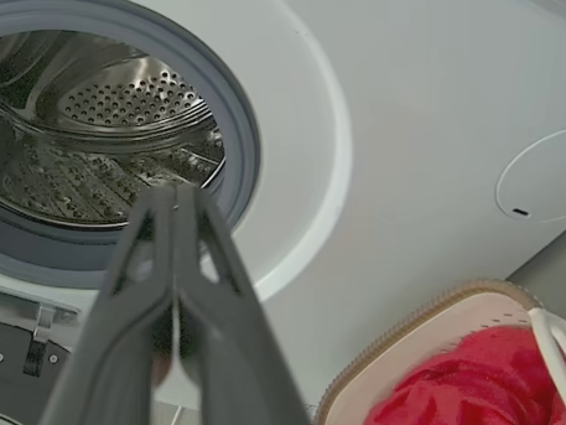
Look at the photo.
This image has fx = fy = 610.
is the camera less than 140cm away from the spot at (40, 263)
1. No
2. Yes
2.
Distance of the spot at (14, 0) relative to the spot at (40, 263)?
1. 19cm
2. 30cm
2.
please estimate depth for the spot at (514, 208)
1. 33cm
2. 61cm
2.
